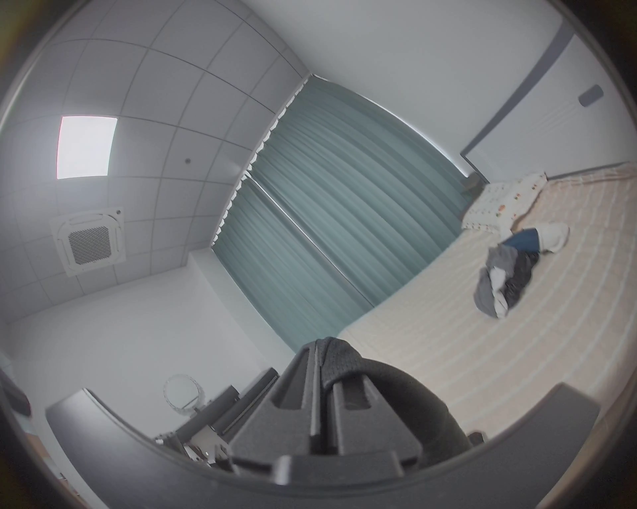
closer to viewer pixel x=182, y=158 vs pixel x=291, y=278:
pixel x=182, y=158
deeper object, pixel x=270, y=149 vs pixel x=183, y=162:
pixel x=270, y=149
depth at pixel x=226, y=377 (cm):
203
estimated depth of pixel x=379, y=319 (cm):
127
